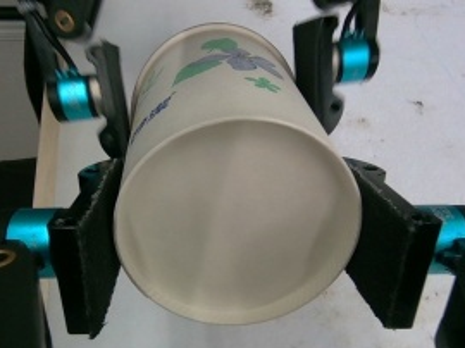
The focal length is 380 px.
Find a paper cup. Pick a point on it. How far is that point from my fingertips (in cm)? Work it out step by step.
Where the fingertips would meet: pixel (227, 228), depth: about 11.2 cm
Paper cup: pixel (236, 212), depth: about 8.2 cm
Ahead = object depth - fingertip depth = 8.2 - 11.2 = -3.0 cm
Right of the fingertips: about 0.0 cm
Down from the fingertips: about -0.5 cm
Straight-line distance = sqrt(ahead^2 + right^2 + down^2) = sqrt((-3.0)^2 + 0.0^2 + (-0.5)^2) = 3.0 cm
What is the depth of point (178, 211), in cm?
8.3
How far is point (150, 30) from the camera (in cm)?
30.6
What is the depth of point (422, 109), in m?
0.273
